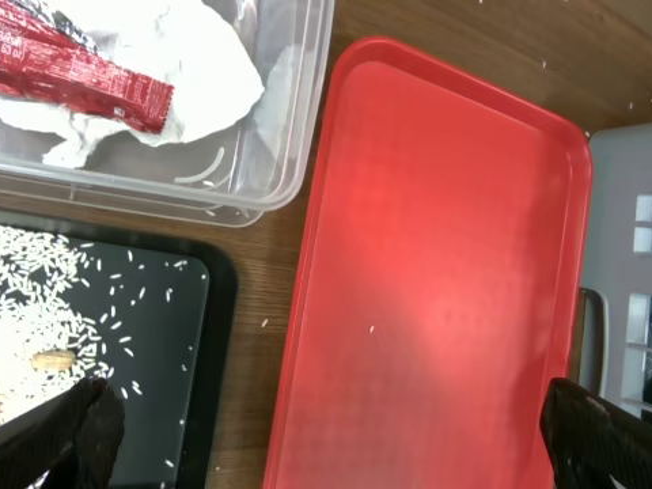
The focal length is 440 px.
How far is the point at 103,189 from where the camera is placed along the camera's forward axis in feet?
0.875

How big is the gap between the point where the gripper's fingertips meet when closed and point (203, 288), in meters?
0.212

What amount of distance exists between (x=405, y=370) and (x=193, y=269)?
0.189 m

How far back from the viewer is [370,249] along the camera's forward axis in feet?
1.132

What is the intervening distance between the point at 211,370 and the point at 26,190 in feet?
0.503

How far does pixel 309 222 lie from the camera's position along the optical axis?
32.2cm

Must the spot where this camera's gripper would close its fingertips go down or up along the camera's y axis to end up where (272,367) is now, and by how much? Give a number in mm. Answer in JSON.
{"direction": "down", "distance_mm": 54}

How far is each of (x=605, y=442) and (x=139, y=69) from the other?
269mm

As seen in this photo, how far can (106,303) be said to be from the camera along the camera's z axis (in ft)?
0.874

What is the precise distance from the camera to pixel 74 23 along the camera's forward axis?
0.222 meters

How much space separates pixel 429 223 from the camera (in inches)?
14.55

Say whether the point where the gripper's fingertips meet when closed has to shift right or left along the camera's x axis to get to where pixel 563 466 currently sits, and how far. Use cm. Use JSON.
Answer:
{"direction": "right", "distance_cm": 4.6}

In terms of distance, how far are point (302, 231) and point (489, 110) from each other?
214 millimetres

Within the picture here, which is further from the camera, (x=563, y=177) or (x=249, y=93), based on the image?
(x=563, y=177)

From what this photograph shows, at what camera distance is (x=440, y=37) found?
14.86 inches

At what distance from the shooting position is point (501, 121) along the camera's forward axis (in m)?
0.404

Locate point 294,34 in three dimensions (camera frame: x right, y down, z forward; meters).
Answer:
(-0.017, -0.109, 0.229)

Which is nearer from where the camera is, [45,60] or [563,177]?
[45,60]

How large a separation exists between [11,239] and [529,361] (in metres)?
0.427

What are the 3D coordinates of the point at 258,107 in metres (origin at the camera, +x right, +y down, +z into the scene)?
(-0.043, -0.088, 0.284)

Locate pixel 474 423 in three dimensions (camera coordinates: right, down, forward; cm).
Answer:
(13.4, 16.0, 39.2)

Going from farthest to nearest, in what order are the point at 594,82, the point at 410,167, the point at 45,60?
the point at 594,82
the point at 410,167
the point at 45,60

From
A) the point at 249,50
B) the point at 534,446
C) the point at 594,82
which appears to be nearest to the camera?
the point at 249,50

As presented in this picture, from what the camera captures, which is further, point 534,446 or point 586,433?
point 534,446

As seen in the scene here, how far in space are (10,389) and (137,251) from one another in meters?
0.100

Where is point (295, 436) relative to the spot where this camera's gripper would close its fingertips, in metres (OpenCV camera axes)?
(-0.023, 0.106, 0.224)

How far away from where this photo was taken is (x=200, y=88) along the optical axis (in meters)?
0.273
